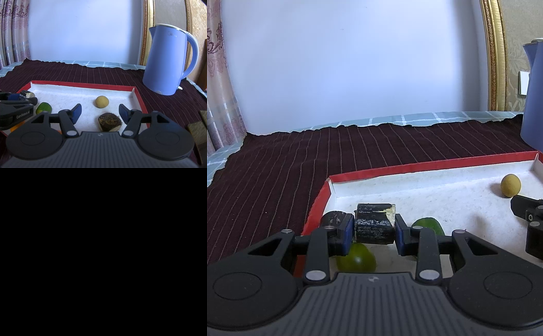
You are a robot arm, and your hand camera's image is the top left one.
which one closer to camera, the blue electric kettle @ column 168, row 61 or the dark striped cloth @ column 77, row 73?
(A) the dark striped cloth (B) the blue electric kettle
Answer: B
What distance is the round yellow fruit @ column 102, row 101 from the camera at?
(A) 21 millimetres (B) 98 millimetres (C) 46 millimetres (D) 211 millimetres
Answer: D
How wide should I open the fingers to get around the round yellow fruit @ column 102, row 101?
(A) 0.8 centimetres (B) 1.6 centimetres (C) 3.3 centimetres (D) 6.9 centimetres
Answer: C
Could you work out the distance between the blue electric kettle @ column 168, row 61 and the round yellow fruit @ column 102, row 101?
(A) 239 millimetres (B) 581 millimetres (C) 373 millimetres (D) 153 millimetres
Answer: A
